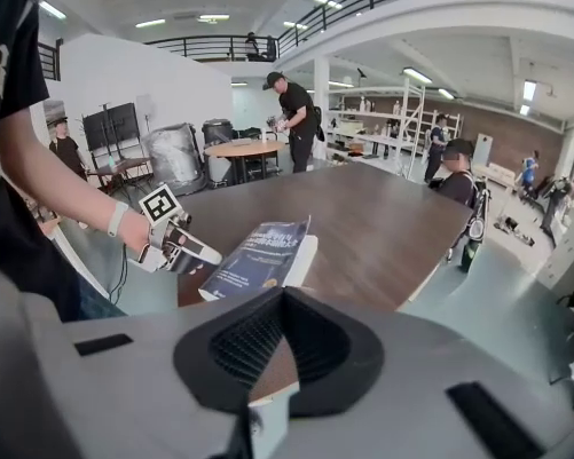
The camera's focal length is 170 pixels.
Between pixel [362, 268] and pixel [154, 82], the one that comes first in depth is pixel [362, 268].
Measured from the camera, pixel [363, 110] is 249 cm away.
The distance of pixel [419, 268] from pixel [154, 82] is about 466 cm.
The distance between the lens and pixel [222, 105] is 320 cm.
The Euclidean distance from pixel [270, 173] to pixel [181, 87] measures 279 cm.
From where the picture was taken, pixel [181, 87] is about 254 cm away.
In camera coordinates, pixel [419, 268] has a depth of 40 cm.
